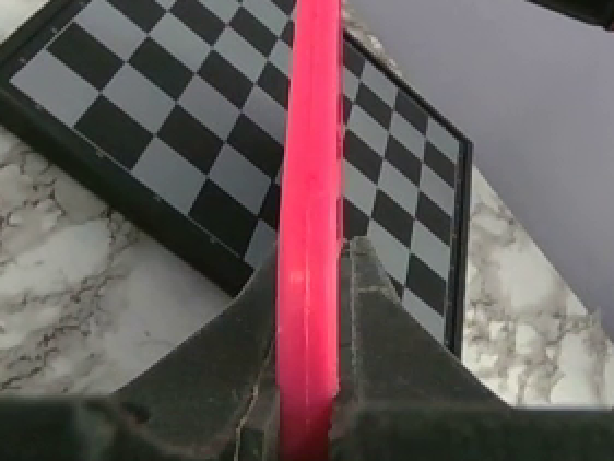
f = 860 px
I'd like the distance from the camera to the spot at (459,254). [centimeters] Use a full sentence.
From where the picture was taken, the spot at (459,254) is about 60.5 centimeters away.

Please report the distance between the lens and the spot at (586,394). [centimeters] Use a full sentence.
The z-distance from the camera to the spot at (586,394) is 66.0 centimeters.

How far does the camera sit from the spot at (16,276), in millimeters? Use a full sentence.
Relative to the camera, the spot at (16,276) sits at a depth of 379 millimeters.

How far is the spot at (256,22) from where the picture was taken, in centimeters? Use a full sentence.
Relative to the camera, the spot at (256,22) sits at a depth of 59.2 centimeters.

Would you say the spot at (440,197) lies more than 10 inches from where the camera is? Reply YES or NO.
YES

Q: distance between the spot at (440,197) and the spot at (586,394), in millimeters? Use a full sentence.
The direct distance between the spot at (440,197) and the spot at (586,394) works out to 193 millimeters.

